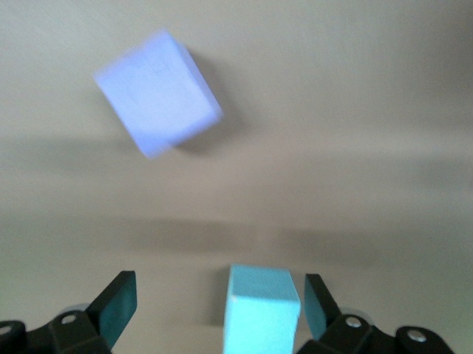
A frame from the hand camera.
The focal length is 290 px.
### From what the wrist cam shows, up or down to be dead-on the light blue block?
down

### Is the light blue block on the left or right of the gripper as seen in the photo?
right

